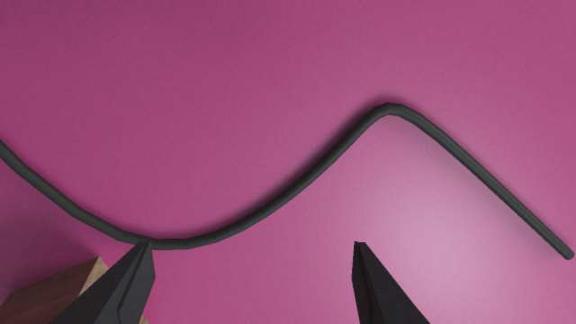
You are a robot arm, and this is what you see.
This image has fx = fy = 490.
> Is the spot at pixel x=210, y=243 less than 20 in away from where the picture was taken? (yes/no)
yes
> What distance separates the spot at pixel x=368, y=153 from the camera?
~9.5 in
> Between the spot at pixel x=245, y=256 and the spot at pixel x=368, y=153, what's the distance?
~3.4 in
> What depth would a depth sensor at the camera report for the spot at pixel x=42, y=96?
~8.8 in
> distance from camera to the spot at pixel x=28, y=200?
~9.6 in
